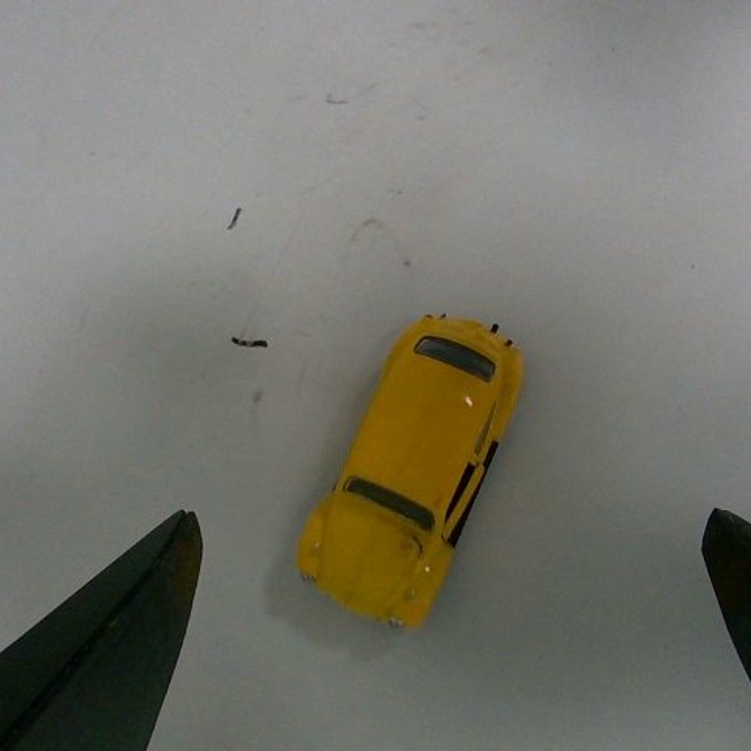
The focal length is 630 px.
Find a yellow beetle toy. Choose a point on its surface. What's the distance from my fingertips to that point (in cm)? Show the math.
Where the fingertips would meet: at (440, 516), depth ≈ 10.2 cm
Yellow beetle toy: at (416, 467), depth ≈ 17.4 cm
Ahead = object depth - fingertip depth = 17.4 - 10.2 = 7.2 cm
Right of the fingertips ≈ 0.0 cm
Down from the fingertips ≈ 0.1 cm
Total distance = sqrt(ahead^2 + right^2 + down^2) = sqrt(7.2^2 + 0.0^2 + 0.1^2) = 7.2 cm
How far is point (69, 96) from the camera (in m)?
0.26
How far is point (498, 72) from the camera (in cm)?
24.0
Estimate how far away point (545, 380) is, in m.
0.21
